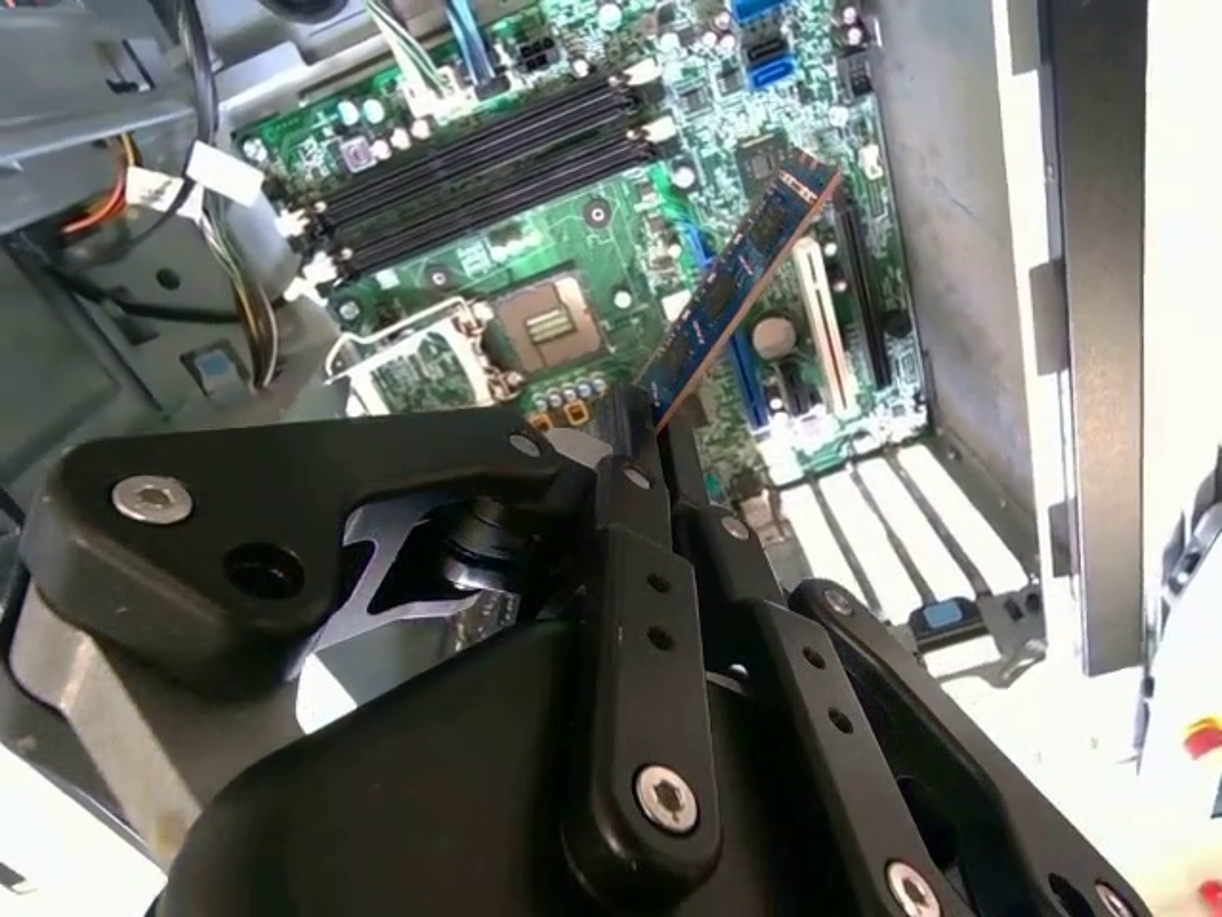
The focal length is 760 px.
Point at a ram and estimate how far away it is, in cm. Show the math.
Pixel: (736, 289)
Opposite edges: (649, 399), (822, 161)
Span in pixels = sqrt((822 - 649)**2 + (399 - 161)**2) = 294 px
Actual span ~ 5.6 cm
Distance from the camera = focal length * actual span / span in pixels = 760 * 5.6 / 294 = 14.5 cm
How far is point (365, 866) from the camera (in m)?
0.054
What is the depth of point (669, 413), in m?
0.149
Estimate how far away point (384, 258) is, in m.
0.321
